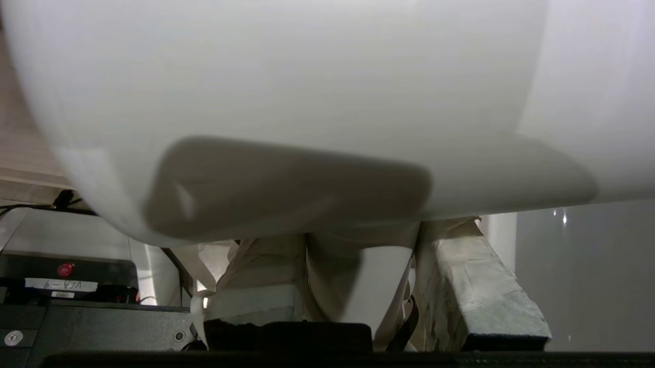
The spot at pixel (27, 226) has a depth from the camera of 64.0 cm.
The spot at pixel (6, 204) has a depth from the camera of 66.4 cm.
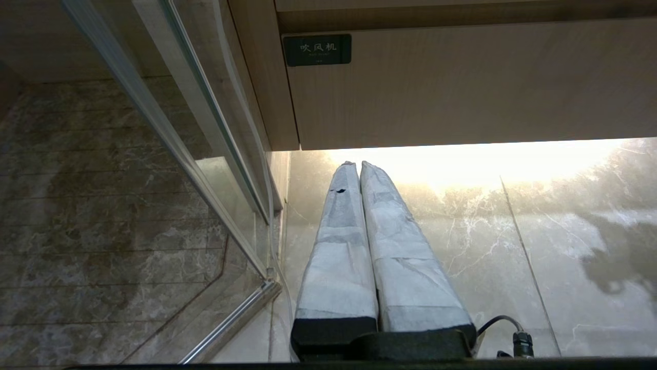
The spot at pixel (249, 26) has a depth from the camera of 43.1 cm.
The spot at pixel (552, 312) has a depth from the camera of 62.0 cm.
